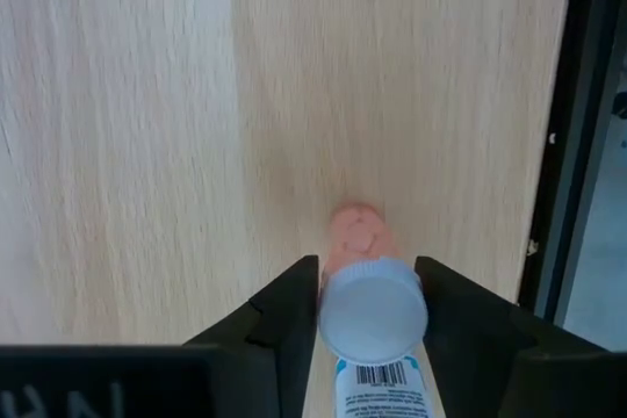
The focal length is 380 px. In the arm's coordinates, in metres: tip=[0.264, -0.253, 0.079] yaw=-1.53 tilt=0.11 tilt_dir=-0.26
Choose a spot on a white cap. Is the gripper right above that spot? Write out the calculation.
White cap: at (372, 309)
Where the gripper would land: (367, 277)
Gap right in the picture ≈ -0.002 m
Gap up in the picture ≈ 0.001 m
Picture right, in the arm's axes = (cos(yaw), sin(yaw)) = (cos(-1.53), sin(-1.53)) = (0.041, -0.999)
Picture up, in the arm's axes = (-sin(yaw), cos(yaw)) = (0.999, 0.041)
Move = gap right × picture right + gap up × picture up = -0.002 × (0.041, -0.999) + 0.001 × (0.999, 0.041) = (0.001, 0.002) m
New position = tip + move = (0.264, -0.253) + (0.001, 0.002) = (0.265, -0.251) m
Distance to move = √(0.001² + 0.002²) = 0.002 m
Lined up (within 0.02 m)? 0.002 < 0.02, so yes
